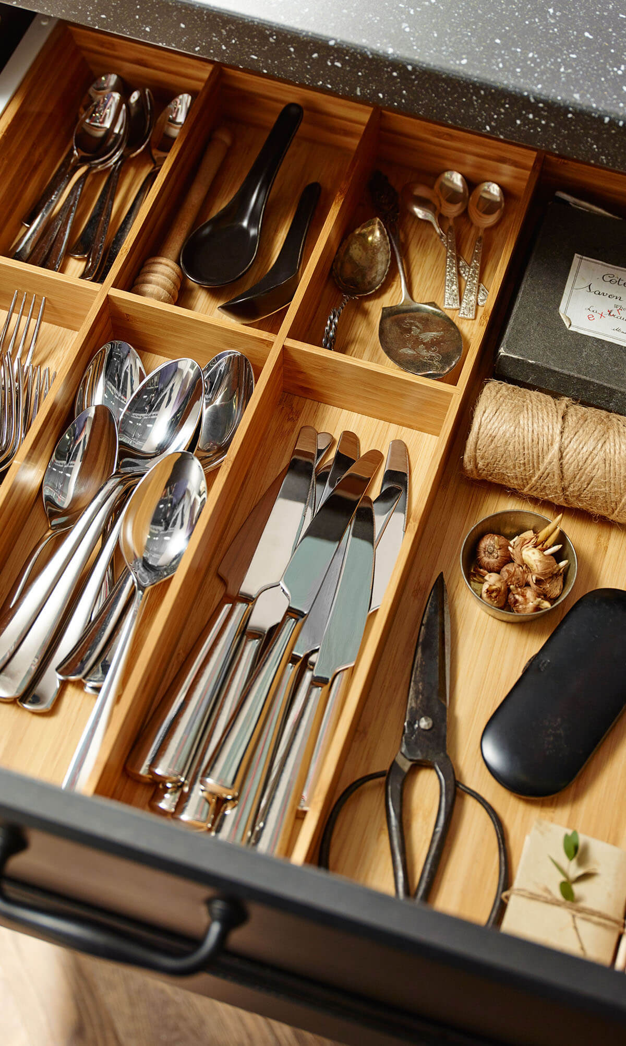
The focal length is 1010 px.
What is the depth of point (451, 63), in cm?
46.7
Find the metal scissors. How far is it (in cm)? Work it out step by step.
Pixel: (425, 755)
Edges: (419, 900), (441, 573)
Span in the image = √((441 - 419)² + (900 - 573)²) = 328 px
Real span ≈ 17.3 cm
Depth = focal length · real span / span in the image = 1010 · 17.3 / 328 = 53.3 cm
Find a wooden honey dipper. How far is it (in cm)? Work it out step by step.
Pixel: (166, 262)
Edges: (149, 297), (225, 128)
Span in the image = √((225 - 149)² + (297 - 128)²) = 185 px
Real span ≈ 11.6 cm
Depth = focal length · real span / span in the image = 1010 · 11.6 / 185 = 63.3 cm
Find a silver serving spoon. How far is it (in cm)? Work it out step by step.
Pixel: (147, 566)
Edges: (75, 789), (185, 453)
Span in the image = √((185 - 75)² + (789 - 453)²) = 354 px
Real span ≈ 19.2 cm
Depth = focal length · real span / span in the image = 1010 · 19.2 / 354 = 54.8 cm
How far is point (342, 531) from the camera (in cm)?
56.9
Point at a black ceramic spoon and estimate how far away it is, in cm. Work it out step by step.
Pixel: (239, 215)
Edges: (202, 285), (300, 107)
Span in the image = √((300 - 202)² + (285 - 107)²) = 203 px
Real span ≈ 12.9 cm
Depth = focal length · real span / span in the image = 1010 · 12.9 / 203 = 64.2 cm
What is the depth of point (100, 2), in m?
0.500
